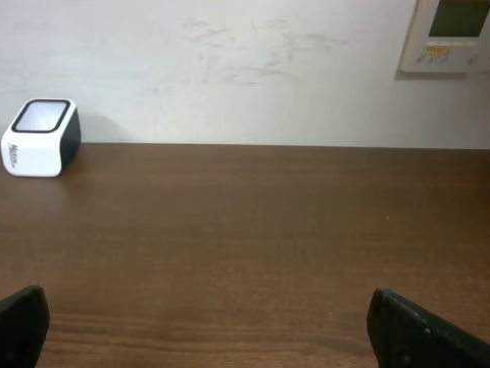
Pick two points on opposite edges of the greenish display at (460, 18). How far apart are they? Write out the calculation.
Actual size ≈ 8.2 cm
Edge pixels: (434, 18), (485, 18)
Apparent size = 485 - 434 = 51 px
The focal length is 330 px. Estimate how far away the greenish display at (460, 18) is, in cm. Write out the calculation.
Depth = focal length × actual size / apparent size = 330 × 8.2 / 51 = 53.1 cm
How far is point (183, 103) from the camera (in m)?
0.601
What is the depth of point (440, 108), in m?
0.607
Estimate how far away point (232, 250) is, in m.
0.370
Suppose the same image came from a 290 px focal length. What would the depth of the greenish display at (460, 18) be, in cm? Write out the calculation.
Depth = focal length × actual size / apparent size = 290 × 8.2 / 51 = 46.6 cm
